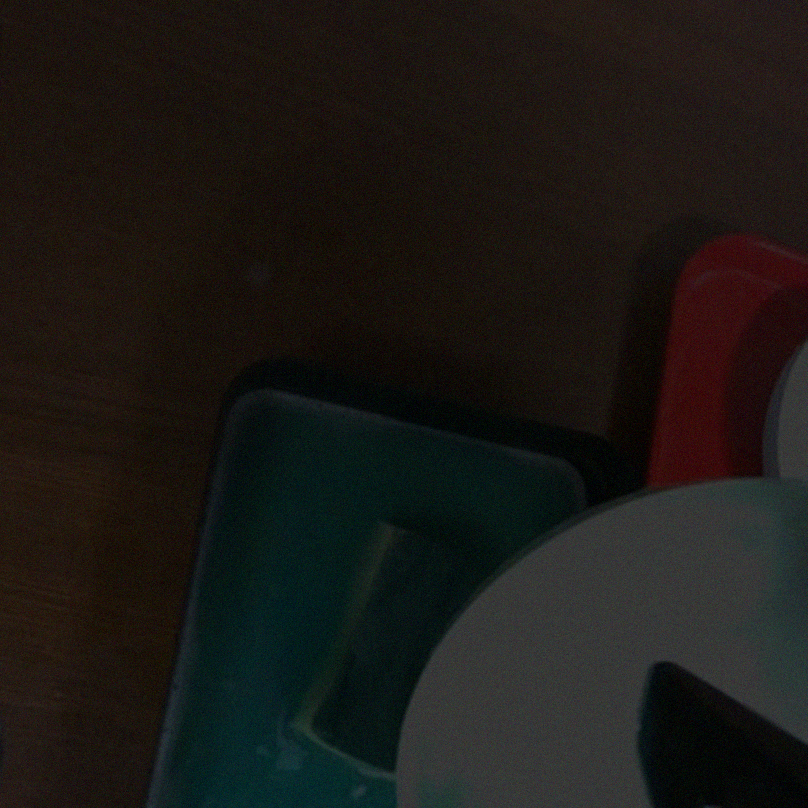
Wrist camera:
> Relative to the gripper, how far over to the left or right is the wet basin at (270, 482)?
0.9 inches to the left
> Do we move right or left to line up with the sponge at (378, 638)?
right
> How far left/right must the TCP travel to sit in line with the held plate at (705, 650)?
4.7 inches to the right
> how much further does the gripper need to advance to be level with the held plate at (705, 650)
around 4.5 inches
